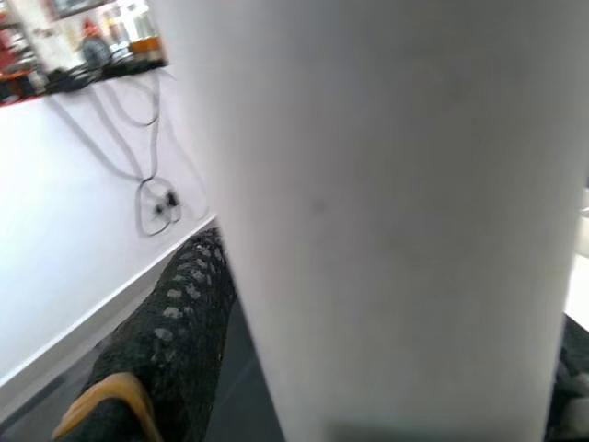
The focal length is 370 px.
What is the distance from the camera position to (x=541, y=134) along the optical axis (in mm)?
44

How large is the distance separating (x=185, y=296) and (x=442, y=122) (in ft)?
0.159

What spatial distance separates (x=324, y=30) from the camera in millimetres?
40

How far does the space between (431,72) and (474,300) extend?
31mm

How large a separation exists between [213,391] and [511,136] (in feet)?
0.198

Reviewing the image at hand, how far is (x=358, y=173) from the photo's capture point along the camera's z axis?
0.045 m

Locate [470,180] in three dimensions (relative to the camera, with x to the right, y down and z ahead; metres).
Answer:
(0.021, -0.005, 0.045)

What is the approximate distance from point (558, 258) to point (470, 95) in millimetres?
28

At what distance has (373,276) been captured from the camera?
0.163 feet

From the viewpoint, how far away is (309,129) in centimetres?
4.4

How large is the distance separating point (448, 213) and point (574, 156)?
17 mm

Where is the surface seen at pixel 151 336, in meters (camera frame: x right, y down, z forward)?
(-0.023, 0.018, 0.058)

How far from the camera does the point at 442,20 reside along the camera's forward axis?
39mm

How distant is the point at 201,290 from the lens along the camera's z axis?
0.066m

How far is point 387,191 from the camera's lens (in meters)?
0.045

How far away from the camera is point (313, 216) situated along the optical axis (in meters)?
0.047

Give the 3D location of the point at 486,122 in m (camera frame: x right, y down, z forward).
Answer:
(0.022, -0.011, 0.043)
